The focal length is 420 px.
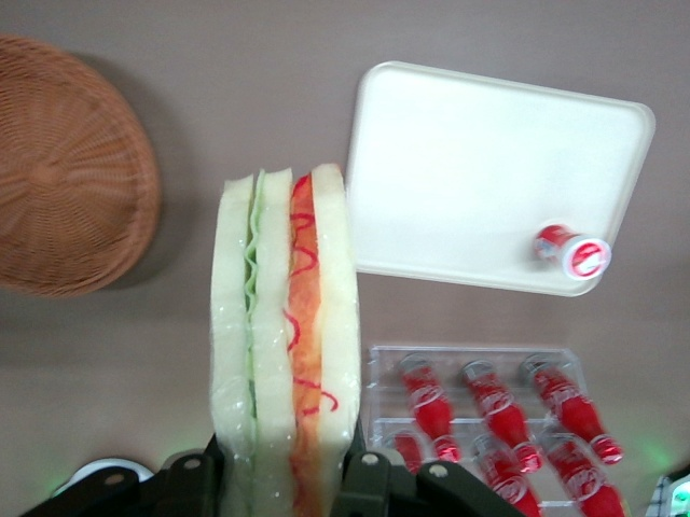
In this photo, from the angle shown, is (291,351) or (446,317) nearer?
(291,351)

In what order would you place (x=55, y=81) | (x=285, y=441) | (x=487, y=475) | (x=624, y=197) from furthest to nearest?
1. (x=624, y=197)
2. (x=487, y=475)
3. (x=55, y=81)
4. (x=285, y=441)

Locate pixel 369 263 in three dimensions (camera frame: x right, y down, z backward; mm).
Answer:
(29, -1, -576)

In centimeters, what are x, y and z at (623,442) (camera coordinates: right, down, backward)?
(46.4, 30.0, -69.9)

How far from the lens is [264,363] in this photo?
118mm

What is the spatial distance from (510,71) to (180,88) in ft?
1.312

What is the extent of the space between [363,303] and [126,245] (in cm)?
32.0

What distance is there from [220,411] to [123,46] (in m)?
0.518

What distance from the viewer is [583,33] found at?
19.59 inches

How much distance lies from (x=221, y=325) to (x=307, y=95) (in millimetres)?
444

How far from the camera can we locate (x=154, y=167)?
47.2cm

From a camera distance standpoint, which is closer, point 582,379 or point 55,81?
point 55,81

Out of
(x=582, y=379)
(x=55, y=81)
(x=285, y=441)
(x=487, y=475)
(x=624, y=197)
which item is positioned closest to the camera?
(x=285, y=441)

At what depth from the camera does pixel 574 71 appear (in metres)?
0.510

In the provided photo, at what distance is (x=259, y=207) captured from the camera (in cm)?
13.5

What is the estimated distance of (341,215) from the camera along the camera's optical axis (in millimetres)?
133

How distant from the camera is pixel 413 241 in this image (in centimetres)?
57.0

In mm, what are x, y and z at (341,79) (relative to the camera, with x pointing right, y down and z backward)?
(-8, -223, -503)

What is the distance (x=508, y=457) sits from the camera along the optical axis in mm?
528

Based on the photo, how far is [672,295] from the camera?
2.015 ft

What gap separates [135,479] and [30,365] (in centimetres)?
65.7

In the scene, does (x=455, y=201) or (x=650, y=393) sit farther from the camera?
(x=650, y=393)

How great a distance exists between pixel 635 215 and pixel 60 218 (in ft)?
2.500
